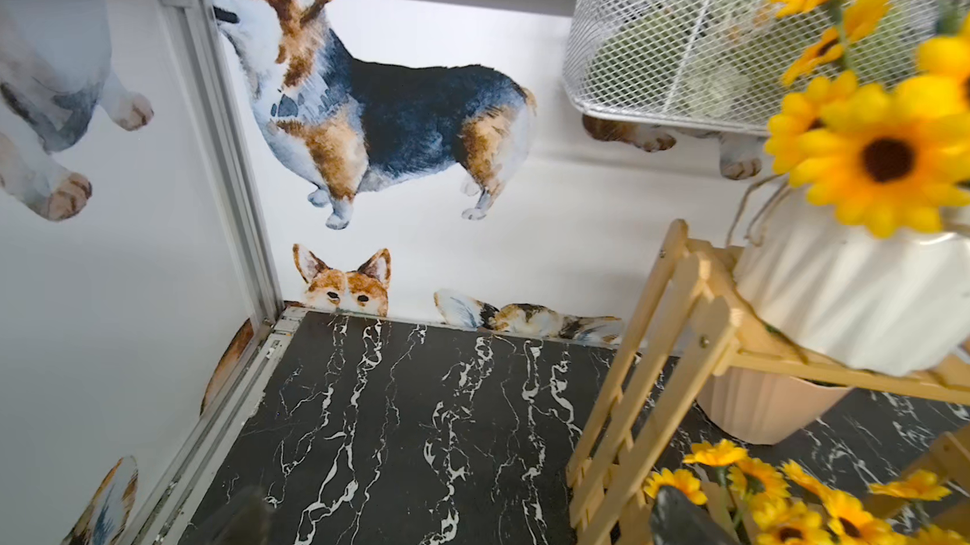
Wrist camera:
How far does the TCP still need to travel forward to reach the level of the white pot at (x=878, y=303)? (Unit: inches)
3.2 inches.

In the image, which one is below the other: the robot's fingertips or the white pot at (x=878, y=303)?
The robot's fingertips.

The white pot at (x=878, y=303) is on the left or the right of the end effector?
Right.

